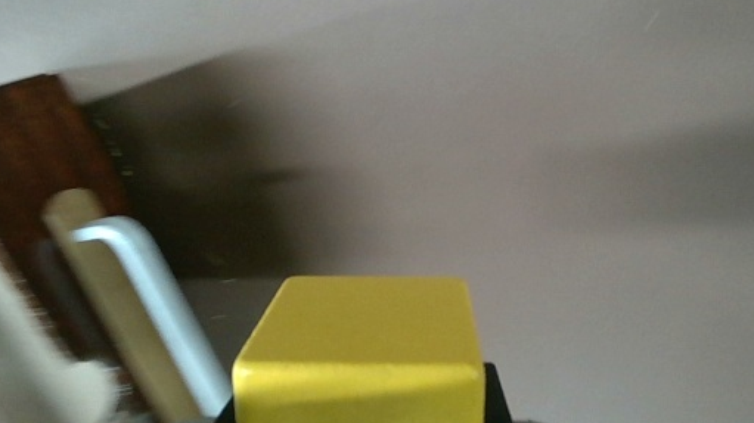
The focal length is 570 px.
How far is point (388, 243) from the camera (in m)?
0.41
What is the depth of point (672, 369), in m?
0.38
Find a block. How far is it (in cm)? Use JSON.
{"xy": [357, 376], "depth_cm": 11.3}
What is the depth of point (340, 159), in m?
0.39
